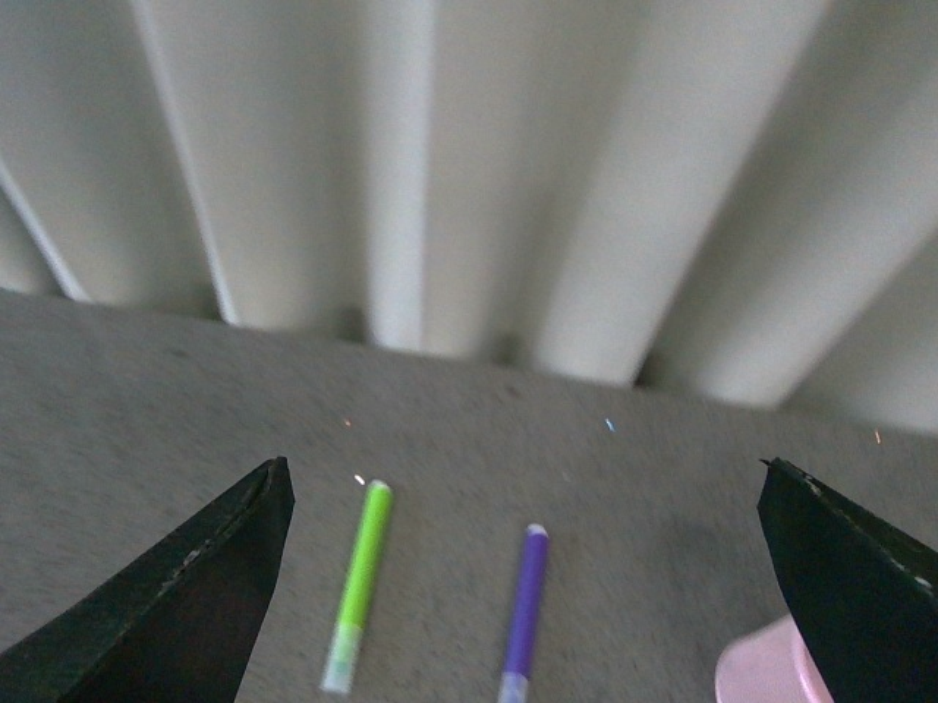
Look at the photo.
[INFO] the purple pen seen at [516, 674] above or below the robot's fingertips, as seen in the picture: Below.
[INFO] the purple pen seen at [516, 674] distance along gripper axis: 136 millimetres.
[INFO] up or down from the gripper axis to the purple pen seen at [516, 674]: Down.
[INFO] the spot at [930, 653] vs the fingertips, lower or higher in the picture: Lower.
